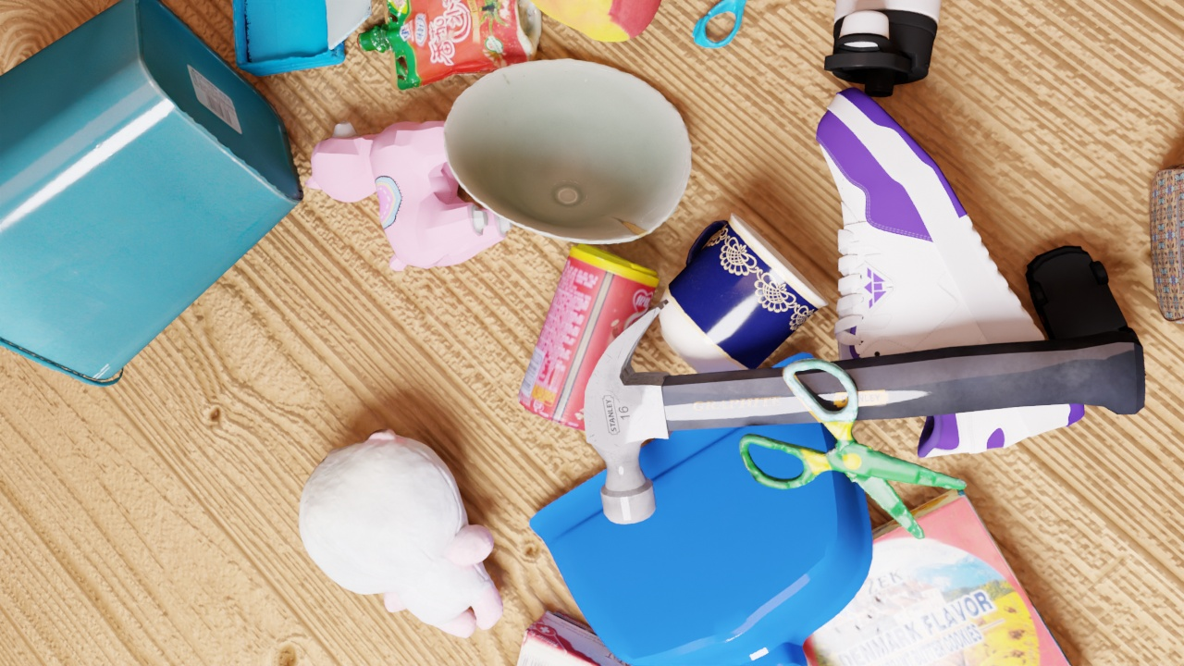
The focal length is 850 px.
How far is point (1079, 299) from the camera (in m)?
0.51
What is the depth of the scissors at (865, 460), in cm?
48.2
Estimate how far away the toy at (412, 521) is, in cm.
64.2
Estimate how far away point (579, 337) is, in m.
0.57
